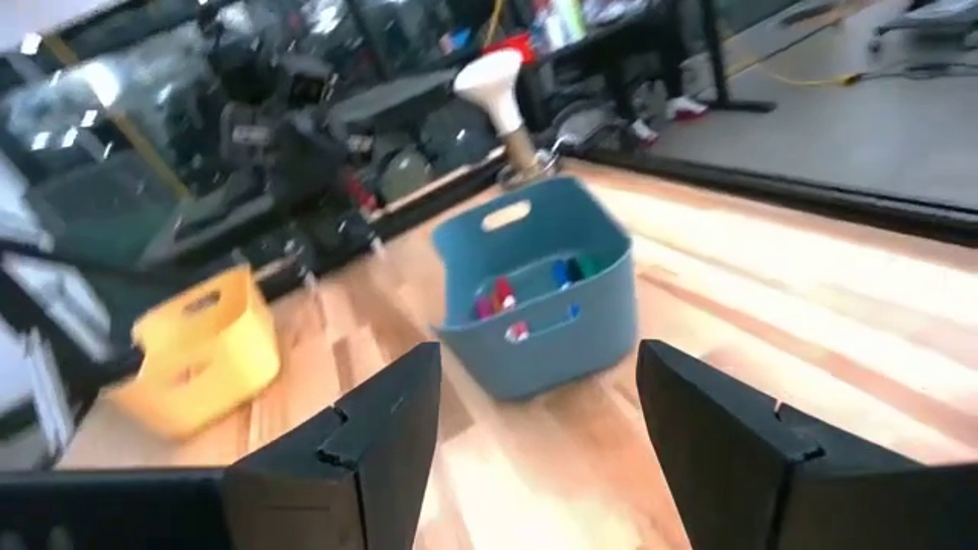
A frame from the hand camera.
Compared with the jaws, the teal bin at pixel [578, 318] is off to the right.
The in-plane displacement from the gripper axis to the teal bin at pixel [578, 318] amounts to 3.9cm right and 7.8cm down.
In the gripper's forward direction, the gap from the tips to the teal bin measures 18.3cm.
